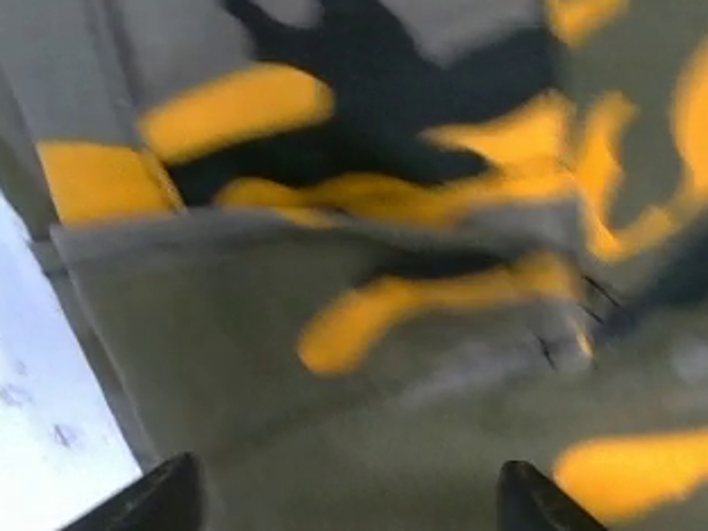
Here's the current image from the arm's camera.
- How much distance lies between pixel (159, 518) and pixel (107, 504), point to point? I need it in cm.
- 0.7 cm
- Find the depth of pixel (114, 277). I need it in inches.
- 6.9 in
